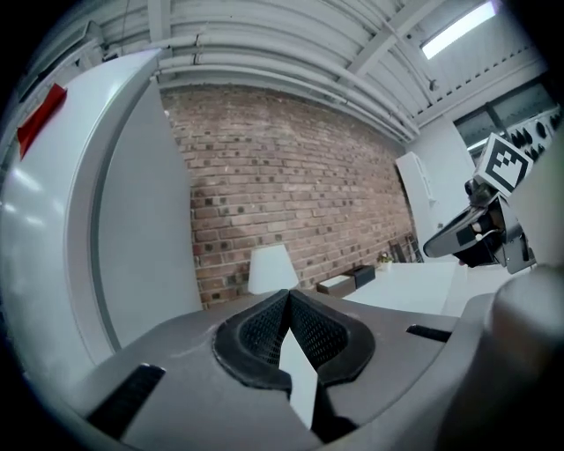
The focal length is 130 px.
Question: In three-dimensional space, how far apart are the spot at x=389, y=196 and the spot at x=347, y=115 (cm)? No need to be exact.
Answer: about 110 cm

Question: Can you estimate how far the spot at x=279, y=213 is from the spot at x=202, y=118 (cm)? No need to be exact.
Answer: about 84 cm

Question: I want to know how far the spot at x=389, y=196 is from the camera. [cm] No need to be exact.
Answer: about 123 cm

Question: how far away is the spot at x=367, y=151 from the camera in this shot
[cm] No need to be exact.
Answer: about 124 cm

